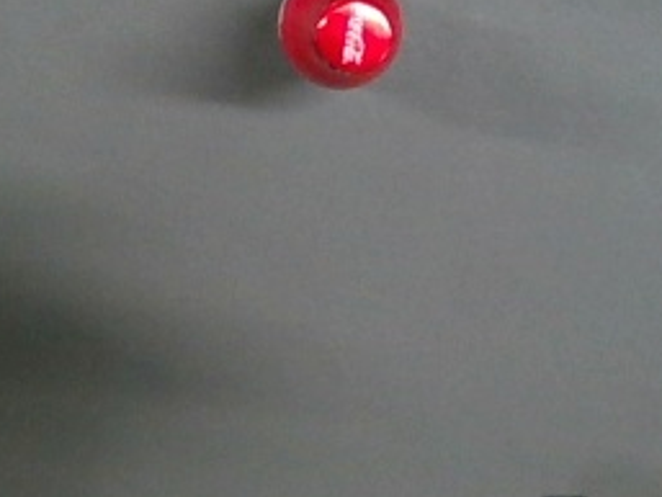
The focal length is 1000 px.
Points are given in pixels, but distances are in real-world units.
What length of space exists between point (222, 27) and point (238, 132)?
5.7 cm

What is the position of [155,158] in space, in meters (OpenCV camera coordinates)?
(-0.095, -0.049, 0.533)

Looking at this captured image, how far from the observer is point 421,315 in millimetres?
563

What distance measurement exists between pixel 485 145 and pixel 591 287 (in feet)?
0.335

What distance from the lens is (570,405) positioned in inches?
22.90

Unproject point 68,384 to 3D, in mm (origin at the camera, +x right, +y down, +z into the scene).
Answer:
(-148, 76, 559)

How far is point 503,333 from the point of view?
569 mm

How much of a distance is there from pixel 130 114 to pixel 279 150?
83 mm

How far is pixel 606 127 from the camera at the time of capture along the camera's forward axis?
546mm

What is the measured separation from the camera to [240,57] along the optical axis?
20.63 inches

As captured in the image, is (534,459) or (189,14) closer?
(189,14)

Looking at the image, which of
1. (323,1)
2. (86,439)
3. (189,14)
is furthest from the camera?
(86,439)

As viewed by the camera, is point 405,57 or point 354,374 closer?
point 405,57

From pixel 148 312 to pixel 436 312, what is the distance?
161mm

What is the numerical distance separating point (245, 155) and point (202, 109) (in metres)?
0.034

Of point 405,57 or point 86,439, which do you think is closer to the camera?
point 405,57

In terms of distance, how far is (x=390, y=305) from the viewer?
56.1 cm

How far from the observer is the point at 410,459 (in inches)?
22.93

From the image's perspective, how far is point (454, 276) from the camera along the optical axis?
0.560 metres

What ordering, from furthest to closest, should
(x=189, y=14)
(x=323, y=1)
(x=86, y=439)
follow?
1. (x=86, y=439)
2. (x=189, y=14)
3. (x=323, y=1)

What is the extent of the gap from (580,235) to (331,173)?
144mm

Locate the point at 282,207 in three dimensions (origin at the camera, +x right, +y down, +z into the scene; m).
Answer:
(-0.027, -0.023, 0.544)

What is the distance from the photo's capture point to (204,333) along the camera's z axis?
557mm
